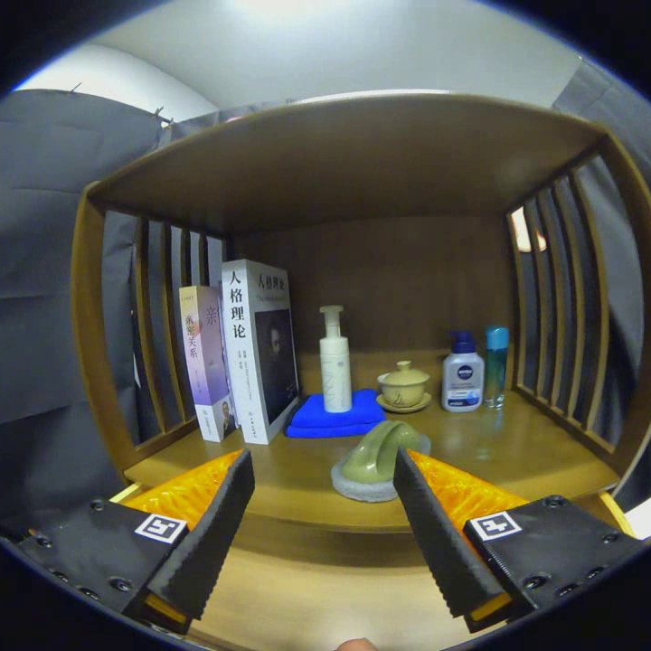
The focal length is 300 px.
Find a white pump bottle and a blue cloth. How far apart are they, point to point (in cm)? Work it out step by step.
White pump bottle: at (334, 344), depth ≈ 43.2 cm
Blue cloth: at (315, 423), depth ≈ 38.4 cm
Offset across the image ≈ 12.4 cm
Depth offset = 43.2 - 38.4 = 4.8 cm
Distance = sqrt(offset across the image^2 + depth offset^2) = sqrt(12.4^2 + 4.8^2) = 13.3 cm
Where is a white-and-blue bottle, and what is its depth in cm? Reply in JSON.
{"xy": [463, 369], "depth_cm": 39.8}
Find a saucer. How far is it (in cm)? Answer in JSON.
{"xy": [423, 403], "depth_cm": 43.1}
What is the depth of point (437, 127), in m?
0.191
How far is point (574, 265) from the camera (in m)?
0.246
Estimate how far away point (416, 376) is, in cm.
43.2
